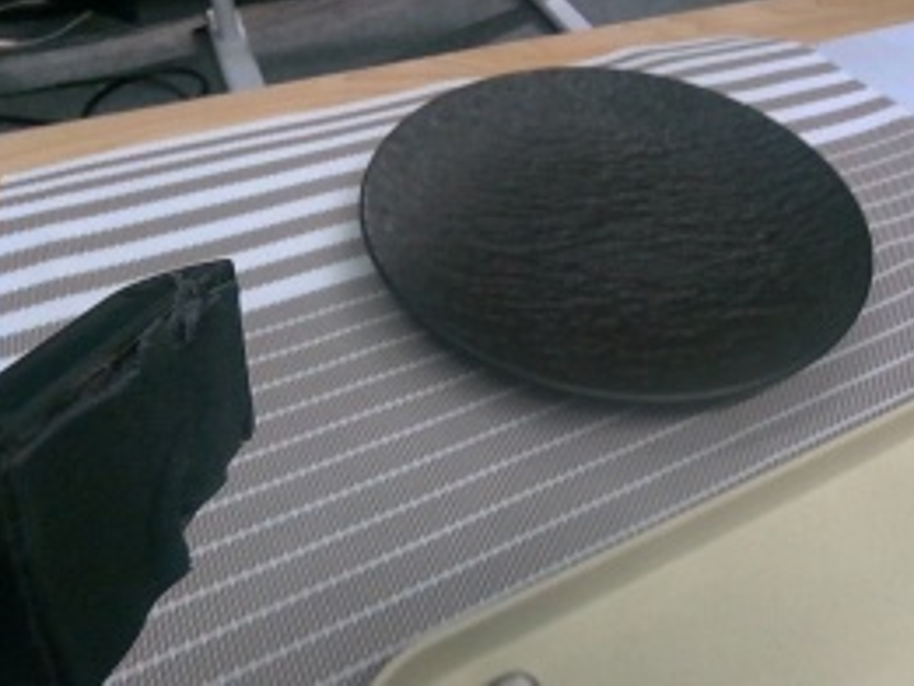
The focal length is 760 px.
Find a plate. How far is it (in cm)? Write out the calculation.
Position in the image: (614, 222)
Edges: (363, 209), (868, 260)
Apparent span = √((868 - 363)² + (260 - 209)²) = 508 px
True span ≈ 20.1 cm
Distance from the camera = focal length × true span / apparent span = 760 × 20.1 / 508 = 30.1 cm
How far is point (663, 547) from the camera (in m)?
0.22
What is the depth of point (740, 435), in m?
0.26
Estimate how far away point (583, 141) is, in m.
0.36
